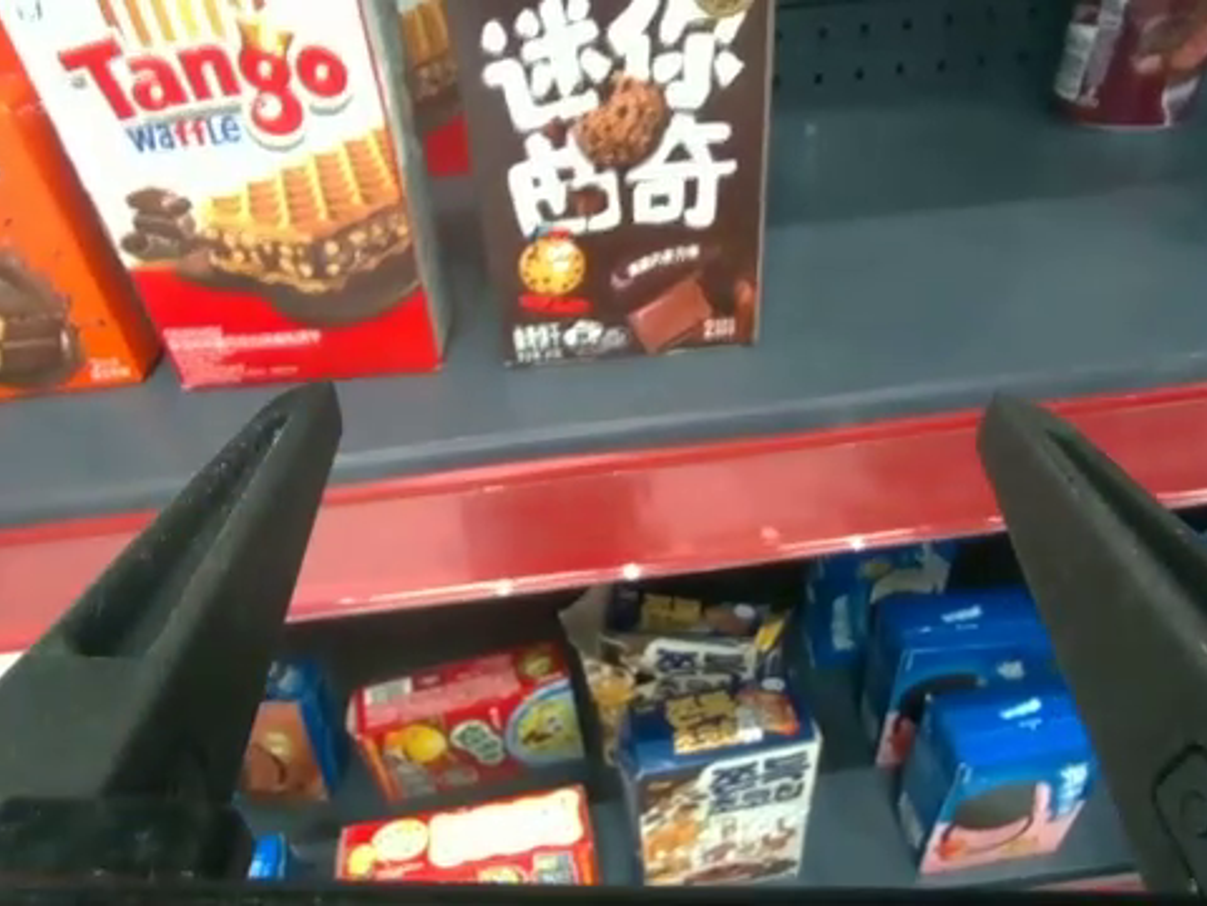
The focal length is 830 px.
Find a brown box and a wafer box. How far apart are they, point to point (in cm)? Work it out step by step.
Brown box: pixel (612, 89), depth ≈ 23.8 cm
Wafer box: pixel (227, 111), depth ≈ 23.8 cm
Gap across the image ≈ 11.1 cm
Depth gap = 23.8 - 23.8 = 0.0 cm
Total distance = √(gap across the image² + depth gap²) = √(11.1² + 0.0²) = 11.1 cm
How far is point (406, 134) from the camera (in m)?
0.261
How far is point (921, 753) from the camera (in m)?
0.513
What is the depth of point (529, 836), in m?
0.471
